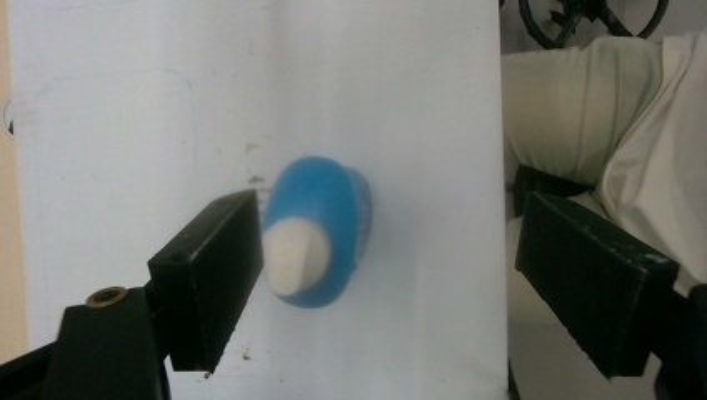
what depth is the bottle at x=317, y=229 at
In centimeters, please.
~16.9cm
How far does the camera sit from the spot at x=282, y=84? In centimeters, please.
~35.3cm
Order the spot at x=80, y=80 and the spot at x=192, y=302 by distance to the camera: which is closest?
the spot at x=192, y=302
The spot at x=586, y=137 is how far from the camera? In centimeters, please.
~45.4cm
